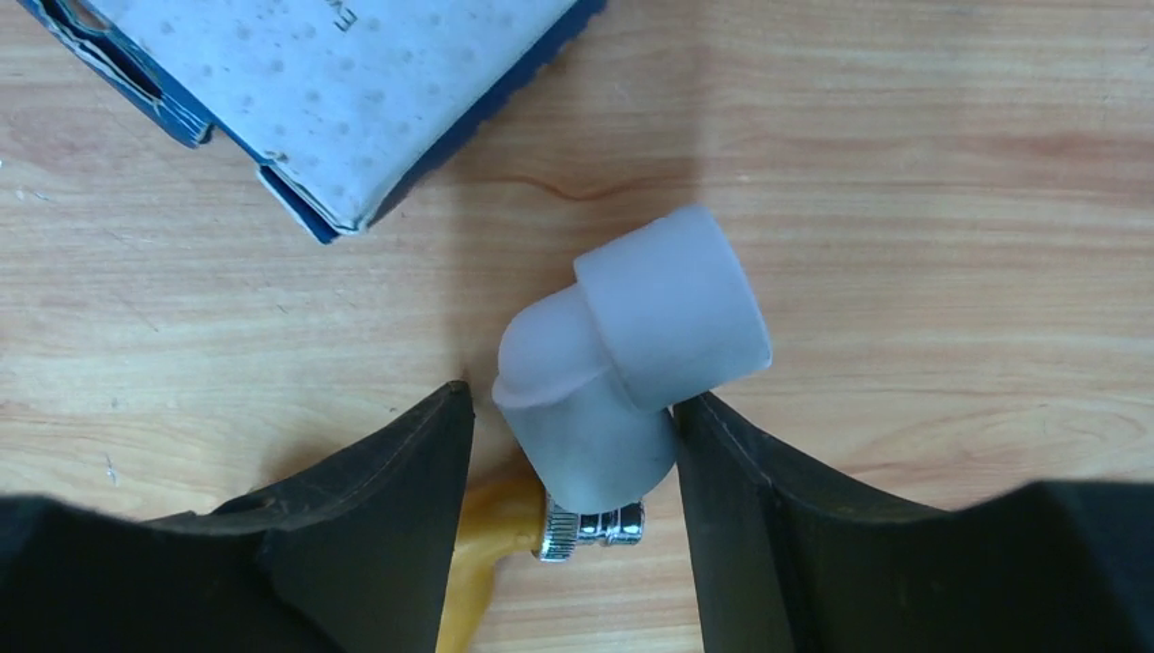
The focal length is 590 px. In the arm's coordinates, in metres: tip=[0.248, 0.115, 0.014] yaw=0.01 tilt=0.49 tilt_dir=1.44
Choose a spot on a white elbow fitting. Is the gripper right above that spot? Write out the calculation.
White elbow fitting: at (647, 333)
Going straight down, the gripper lands at: (547, 393)
Error right in the picture ≈ 0.019 m
Error up in the picture ≈ 0.030 m
Picture right, in the arm's axes = (cos(yaw), sin(yaw)) = (cos(0.01), sin(0.01)) = (1.000, 0.010)
Picture up, in the arm's axes = (-sin(yaw), cos(yaw)) = (-0.010, 1.000)
Move = error right × picture right + error up × picture up = 0.019 × (1.000, 0.010) + 0.030 × (-0.010, 1.000) = (0.019, 0.030) m
Goal = tip + move = (0.248, 0.115) + (0.019, 0.030) = (0.267, 0.145) m
Length of the move = √(0.019² + 0.030²) = 0.036 m
Lined up (within 0.02 m)? 0.036 ≥ 0.02, so no
